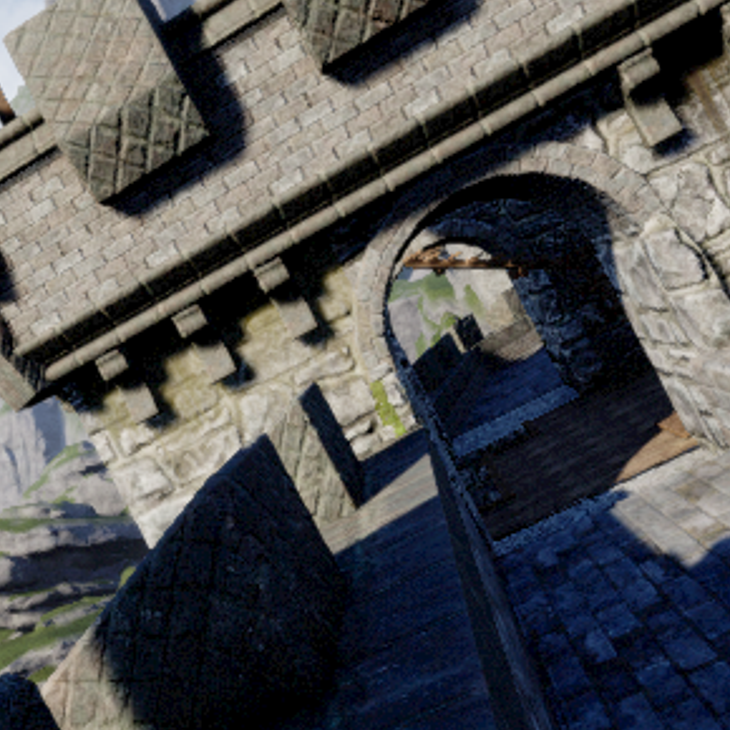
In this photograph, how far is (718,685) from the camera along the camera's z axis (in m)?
5.08

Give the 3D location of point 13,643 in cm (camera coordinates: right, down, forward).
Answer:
(-2900, 2285, 6204)

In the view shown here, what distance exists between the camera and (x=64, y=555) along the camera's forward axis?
68483 millimetres

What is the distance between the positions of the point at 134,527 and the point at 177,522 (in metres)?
74.6

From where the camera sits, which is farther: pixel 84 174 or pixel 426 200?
pixel 426 200

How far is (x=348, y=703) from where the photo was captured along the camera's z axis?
3.04 meters

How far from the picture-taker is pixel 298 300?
8.62 metres

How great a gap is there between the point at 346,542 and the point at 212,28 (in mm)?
5433

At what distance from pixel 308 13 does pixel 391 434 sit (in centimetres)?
420

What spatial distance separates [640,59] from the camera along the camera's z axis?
8113 millimetres

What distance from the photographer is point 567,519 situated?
34.2ft

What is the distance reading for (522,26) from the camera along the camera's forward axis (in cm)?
801

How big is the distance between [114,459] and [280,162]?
3805 mm

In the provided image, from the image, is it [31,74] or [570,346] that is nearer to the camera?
[31,74]

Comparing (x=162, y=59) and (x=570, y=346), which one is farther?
(x=570, y=346)

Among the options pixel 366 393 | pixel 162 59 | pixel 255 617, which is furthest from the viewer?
pixel 366 393

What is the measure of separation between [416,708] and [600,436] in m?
11.1

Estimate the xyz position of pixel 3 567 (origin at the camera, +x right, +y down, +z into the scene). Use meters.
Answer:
(-30.97, 17.28, 64.58)

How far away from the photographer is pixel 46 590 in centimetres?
6678

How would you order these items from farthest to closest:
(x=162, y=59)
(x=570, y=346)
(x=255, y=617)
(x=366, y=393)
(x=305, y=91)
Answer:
1. (x=570, y=346)
2. (x=366, y=393)
3. (x=305, y=91)
4. (x=162, y=59)
5. (x=255, y=617)

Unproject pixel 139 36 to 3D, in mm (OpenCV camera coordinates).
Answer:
(-2179, -3105, 7583)

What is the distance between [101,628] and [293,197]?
5664 mm

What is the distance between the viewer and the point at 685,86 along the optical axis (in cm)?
848
